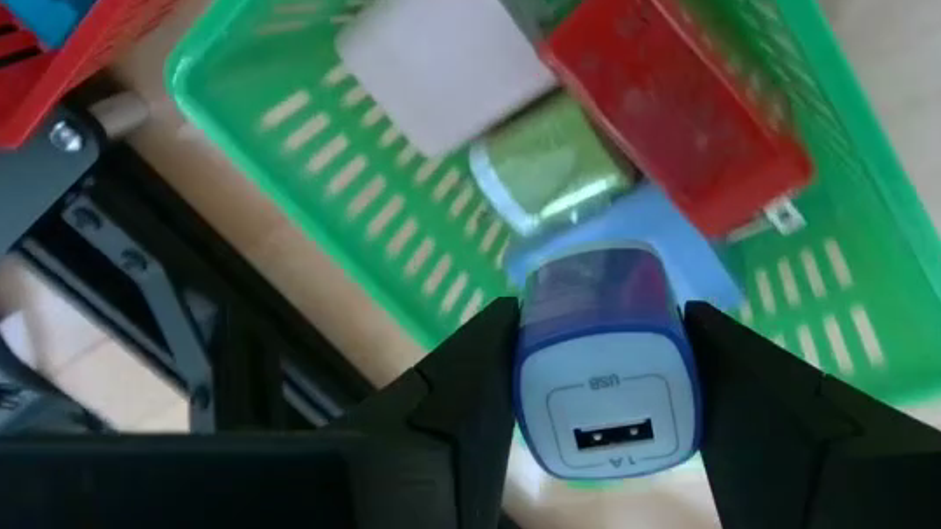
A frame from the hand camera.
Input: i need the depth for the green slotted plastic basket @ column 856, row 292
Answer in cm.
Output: The camera is separated from the green slotted plastic basket @ column 856, row 292 by 13.5 centimetres.
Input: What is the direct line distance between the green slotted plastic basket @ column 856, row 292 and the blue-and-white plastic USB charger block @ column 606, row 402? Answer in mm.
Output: The 3D distance between the green slotted plastic basket @ column 856, row 292 and the blue-and-white plastic USB charger block @ column 606, row 402 comes to 84 millimetres.
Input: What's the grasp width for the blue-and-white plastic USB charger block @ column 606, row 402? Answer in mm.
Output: The blue-and-white plastic USB charger block @ column 606, row 402 is approximately 26 millimetres in width.
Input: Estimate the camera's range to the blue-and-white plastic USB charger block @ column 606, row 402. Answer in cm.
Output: In this image, the depth of the blue-and-white plastic USB charger block @ column 606, row 402 is roughly 8.3 centimetres.
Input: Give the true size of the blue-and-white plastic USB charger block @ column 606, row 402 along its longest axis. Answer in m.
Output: The length of the blue-and-white plastic USB charger block @ column 606, row 402 is about 0.038 metres.
